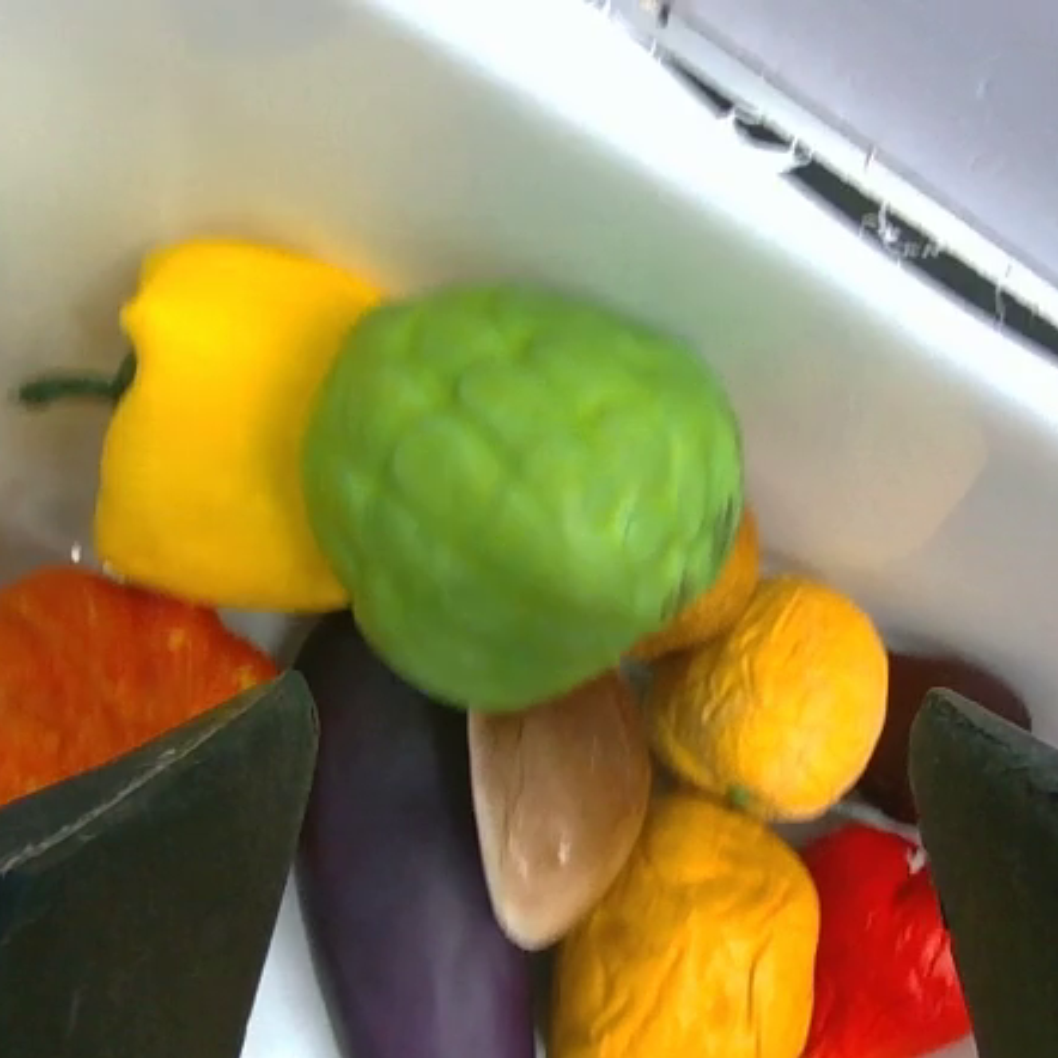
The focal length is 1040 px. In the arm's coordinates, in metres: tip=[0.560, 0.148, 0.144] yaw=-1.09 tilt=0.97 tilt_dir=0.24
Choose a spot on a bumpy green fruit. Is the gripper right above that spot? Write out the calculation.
Bumpy green fruit: pixel (523, 465)
Spot straight below the gripper: (570, 706)
Error right in the picture ≈ -0.013 m
Error up in the picture ≈ 0.035 m
Picture right, in the arm's axes = (cos(yaw), sin(yaw)) = (cos(-1.09), sin(-1.09)) = (0.462, -0.887)
Picture up, in the arm's axes = (-sin(yaw), cos(yaw)) = (0.887, 0.462)
Move = error right × picture right + error up × picture up = -0.013 × (0.462, -0.887) + 0.035 × (0.887, 0.462) = (0.025, 0.028) m
Goal = tip + move = (0.560, 0.148) + (0.025, 0.028) = (0.585, 0.176) m
Length of the move = √(0.025² + 0.028²) = 0.038 m
Lined up (within 0.02 m)? 0.038 ≥ 0.02, so no
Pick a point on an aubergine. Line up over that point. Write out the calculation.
Aubergine: pixel (424, 975)
Spot straight below the gripper: (570, 706)
Error right in the picture ≈ -0.015 m
Error up in the picture ≈ -0.061 m
Picture right, in the arm's axes = (cos(yaw), sin(yaw)) = (cos(-1.09), sin(-1.09)) = (0.462, -0.887)
Picture up, in the arm's axes = (-sin(yaw), cos(yaw)) = (0.887, 0.462)
Move = error right × picture right + error up × picture up = -0.015 × (0.462, -0.887) + (-0.061) × (0.887, 0.462) = (-0.061, -0.015) m
Goal = tip + move = (0.560, 0.148) + (-0.061, -0.015) = (0.499, 0.133) m
Length of the move = √((-0.061)² + (-0.015)²) = 0.063 m
Lined up already (within 0.02 m)? 0.063 ≥ 0.02, so no
